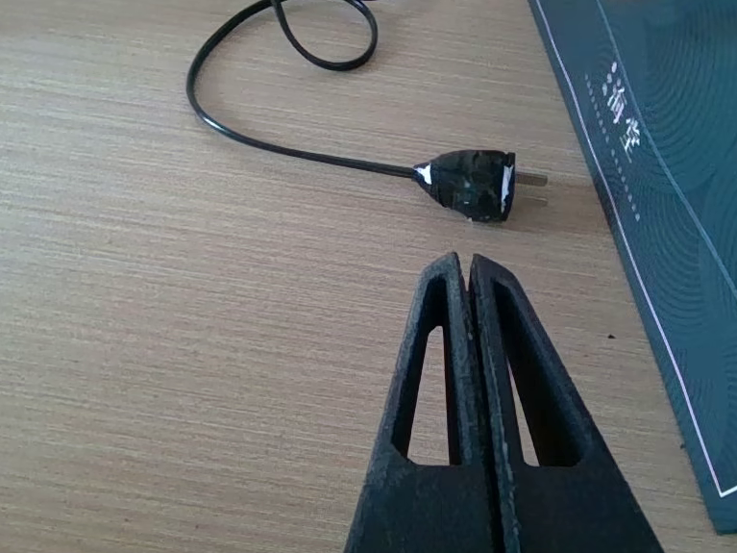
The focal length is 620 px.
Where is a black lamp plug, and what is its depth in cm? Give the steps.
Position in the image: (469, 177)
Opposite edges: (480, 150), (480, 221)
Apparent size = 221 - 150 = 71 px
Actual size ≈ 2.9 cm
Distance from the camera = focal length × actual size / apparent size = 620 × 2.9 / 71 = 25.3 cm
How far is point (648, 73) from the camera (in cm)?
22.1
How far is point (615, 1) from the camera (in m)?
0.24
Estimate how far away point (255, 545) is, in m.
0.20
